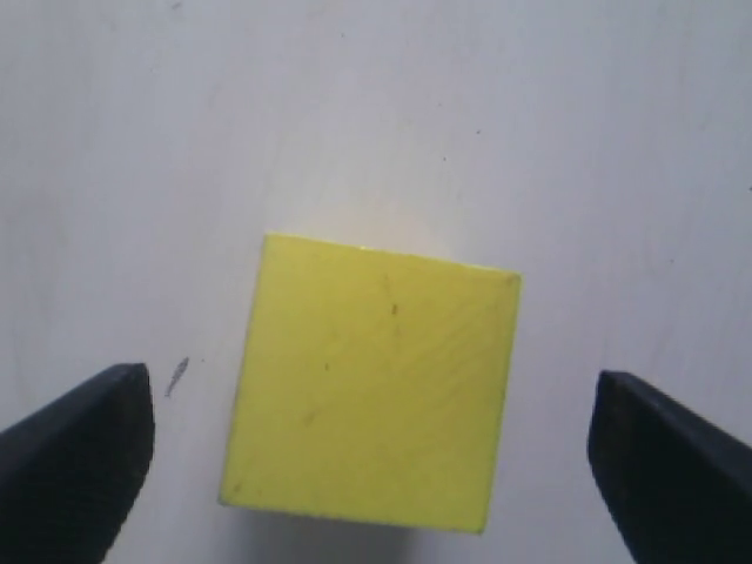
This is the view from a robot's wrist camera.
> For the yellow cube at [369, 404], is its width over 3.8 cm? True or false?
True
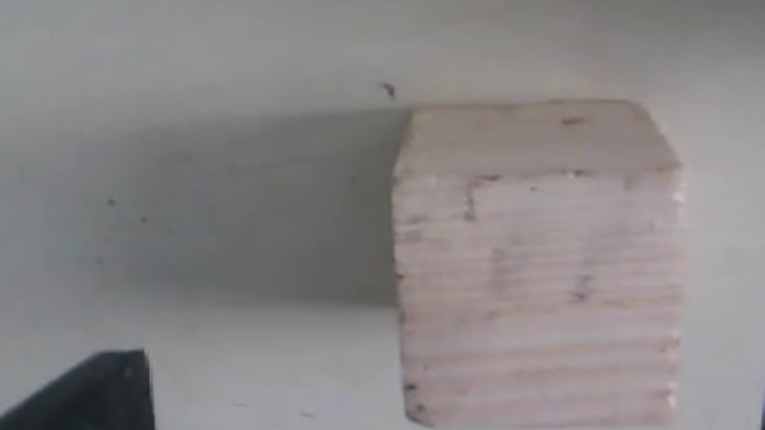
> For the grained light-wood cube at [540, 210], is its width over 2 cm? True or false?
True
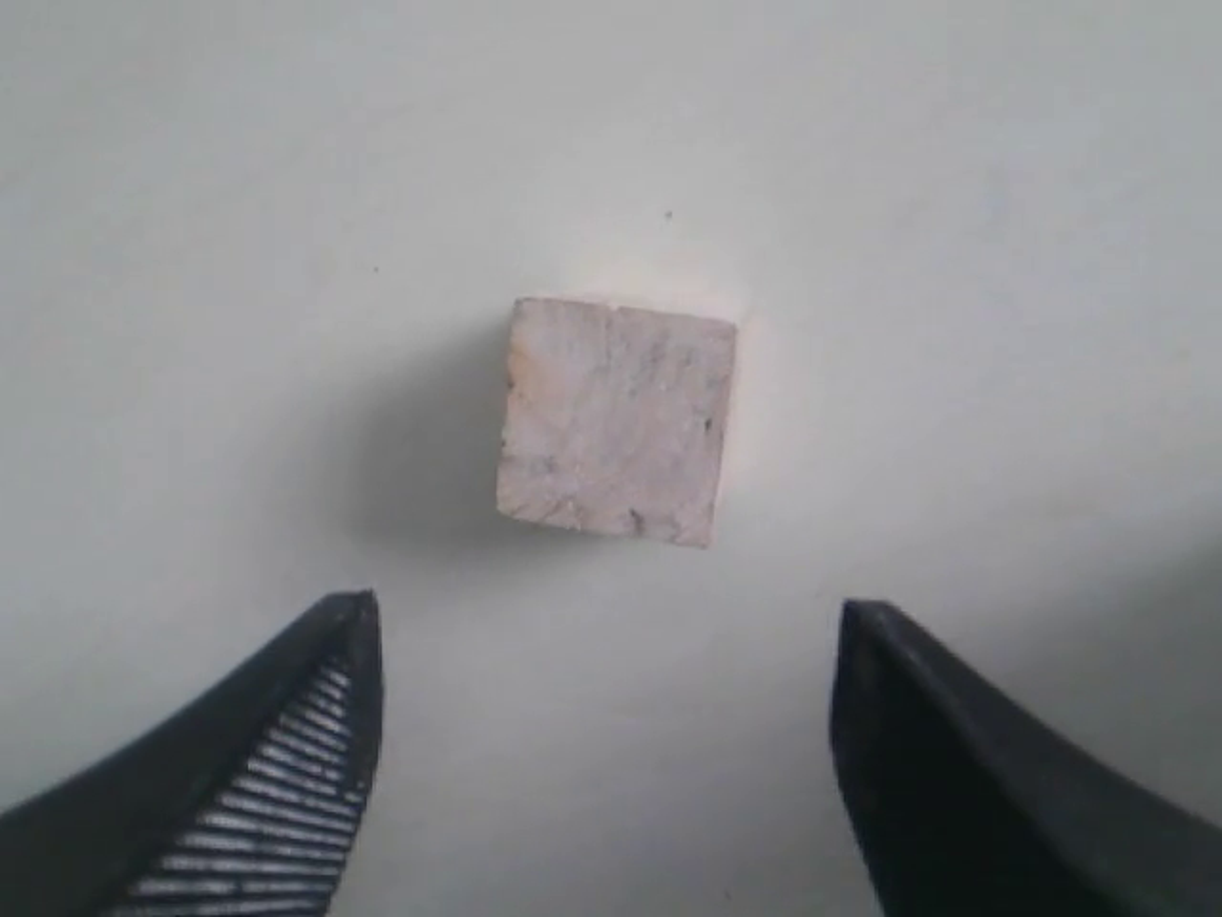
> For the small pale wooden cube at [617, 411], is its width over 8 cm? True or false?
False
